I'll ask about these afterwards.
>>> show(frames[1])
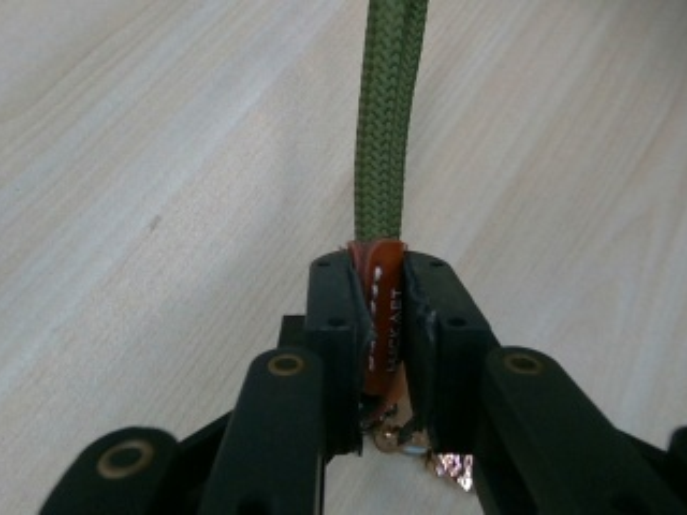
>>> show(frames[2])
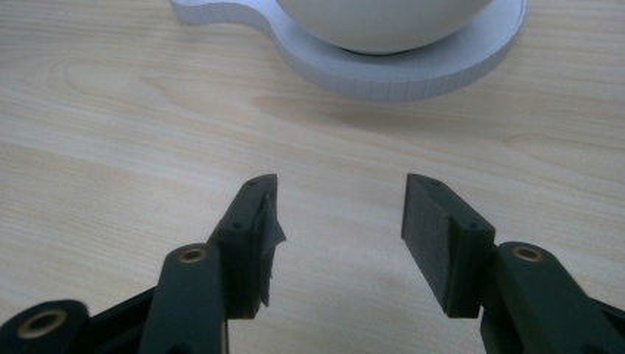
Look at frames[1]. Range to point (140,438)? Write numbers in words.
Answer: Six centimetres
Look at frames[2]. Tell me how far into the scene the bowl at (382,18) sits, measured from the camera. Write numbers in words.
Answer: Fourteen centimetres
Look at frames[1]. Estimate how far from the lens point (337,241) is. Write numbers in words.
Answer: Fourteen centimetres
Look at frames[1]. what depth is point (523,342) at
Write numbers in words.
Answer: Fourteen centimetres
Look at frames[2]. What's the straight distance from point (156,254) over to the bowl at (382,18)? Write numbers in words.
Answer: Fifteen centimetres
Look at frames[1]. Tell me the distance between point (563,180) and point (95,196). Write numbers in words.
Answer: Fifteen centimetres
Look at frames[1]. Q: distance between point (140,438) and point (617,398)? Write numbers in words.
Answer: Fourteen centimetres
